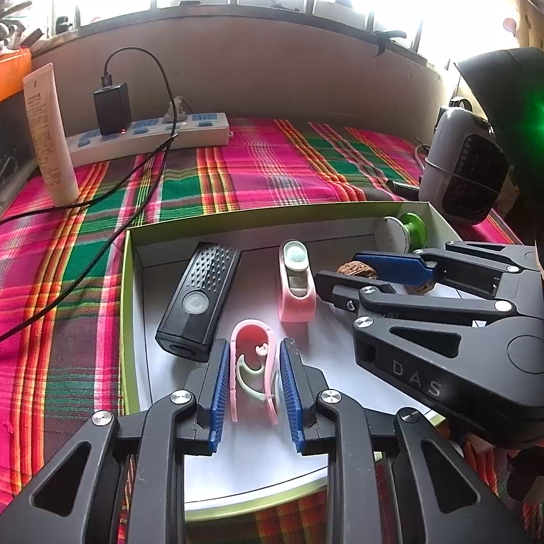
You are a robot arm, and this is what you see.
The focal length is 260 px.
the pink clip located at (295, 300) depth - 5.2 inches.
the black remote located at (189, 324) grip opening - 1.0 inches.
the black remote located at (189, 324) distance from the pink clip located at (295, 300) - 2.1 inches.
